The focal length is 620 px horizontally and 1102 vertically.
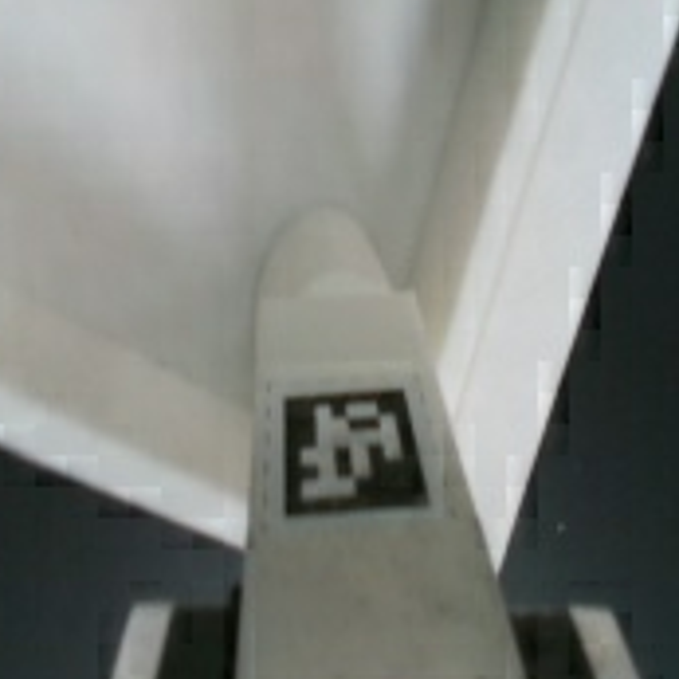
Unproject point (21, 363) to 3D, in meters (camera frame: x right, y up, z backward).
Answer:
(-0.068, -0.003, -0.132)

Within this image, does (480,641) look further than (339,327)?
No

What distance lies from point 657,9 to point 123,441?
0.118 meters

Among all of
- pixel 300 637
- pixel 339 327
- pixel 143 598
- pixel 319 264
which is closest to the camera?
pixel 300 637

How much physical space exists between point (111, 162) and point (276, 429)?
7.5cm

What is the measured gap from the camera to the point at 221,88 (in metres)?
0.139

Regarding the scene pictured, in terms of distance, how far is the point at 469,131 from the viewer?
0.458 feet

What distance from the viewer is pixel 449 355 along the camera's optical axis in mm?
134

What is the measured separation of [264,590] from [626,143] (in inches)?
3.80

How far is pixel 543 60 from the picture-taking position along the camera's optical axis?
12.2cm

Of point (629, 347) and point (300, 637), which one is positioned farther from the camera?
point (629, 347)

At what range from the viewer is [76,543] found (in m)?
0.159

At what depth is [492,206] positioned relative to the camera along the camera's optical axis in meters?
0.127

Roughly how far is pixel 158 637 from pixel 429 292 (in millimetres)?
83

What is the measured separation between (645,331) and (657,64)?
62 millimetres

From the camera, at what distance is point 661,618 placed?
0.657ft

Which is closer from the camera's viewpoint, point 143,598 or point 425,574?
point 425,574

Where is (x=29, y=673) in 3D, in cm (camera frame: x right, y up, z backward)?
(-8.3, -5.0, -16.5)

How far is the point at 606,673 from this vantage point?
77mm

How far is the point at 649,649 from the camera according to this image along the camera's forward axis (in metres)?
0.202

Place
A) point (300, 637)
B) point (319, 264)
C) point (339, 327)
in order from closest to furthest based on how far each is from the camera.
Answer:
point (300, 637) → point (339, 327) → point (319, 264)

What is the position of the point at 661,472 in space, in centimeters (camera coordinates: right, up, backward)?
(9.5, -2.2, -18.7)
